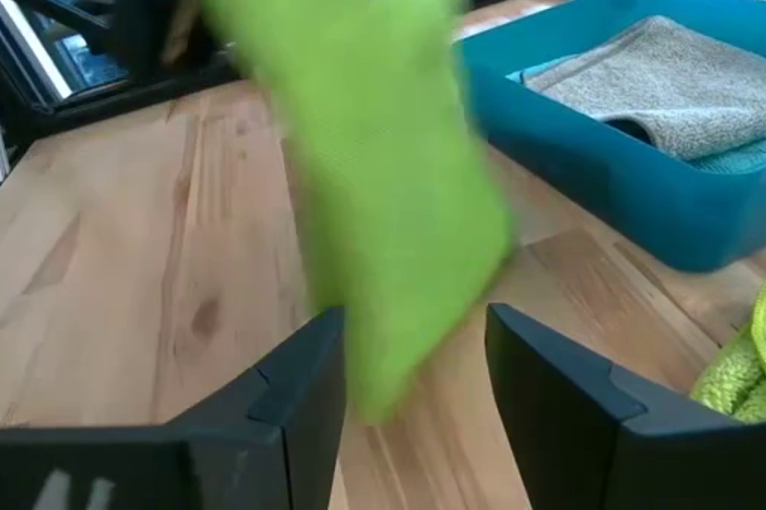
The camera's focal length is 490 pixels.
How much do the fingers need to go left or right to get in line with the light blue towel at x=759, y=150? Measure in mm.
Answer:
211 right
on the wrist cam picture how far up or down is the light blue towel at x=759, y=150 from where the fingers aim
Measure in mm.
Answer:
6 up
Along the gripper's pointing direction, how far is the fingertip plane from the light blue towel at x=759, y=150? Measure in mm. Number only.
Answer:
185
